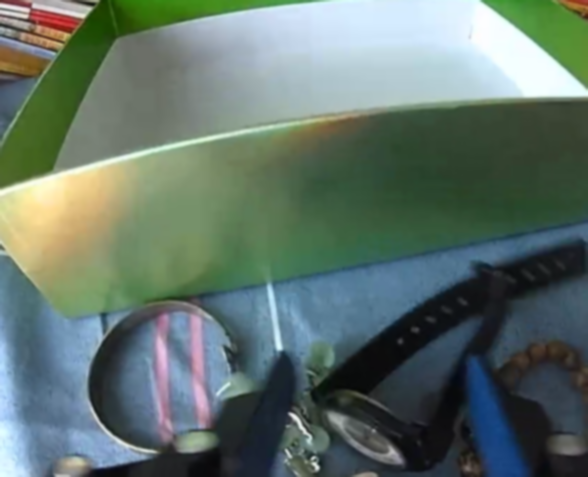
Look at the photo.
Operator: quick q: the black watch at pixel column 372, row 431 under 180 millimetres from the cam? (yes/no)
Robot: yes
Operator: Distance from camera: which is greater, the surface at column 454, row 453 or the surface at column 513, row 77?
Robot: surface at column 513, row 77
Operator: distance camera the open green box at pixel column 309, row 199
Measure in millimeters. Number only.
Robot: 136
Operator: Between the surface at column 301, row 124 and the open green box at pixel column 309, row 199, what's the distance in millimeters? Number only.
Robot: 29
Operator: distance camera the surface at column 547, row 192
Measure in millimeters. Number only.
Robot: 150
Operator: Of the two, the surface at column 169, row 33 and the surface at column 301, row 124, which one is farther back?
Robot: surface at column 169, row 33
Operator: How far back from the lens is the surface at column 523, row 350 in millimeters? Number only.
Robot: 136
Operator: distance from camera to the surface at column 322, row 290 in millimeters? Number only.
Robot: 166
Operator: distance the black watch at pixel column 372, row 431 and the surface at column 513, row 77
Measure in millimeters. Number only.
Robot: 250
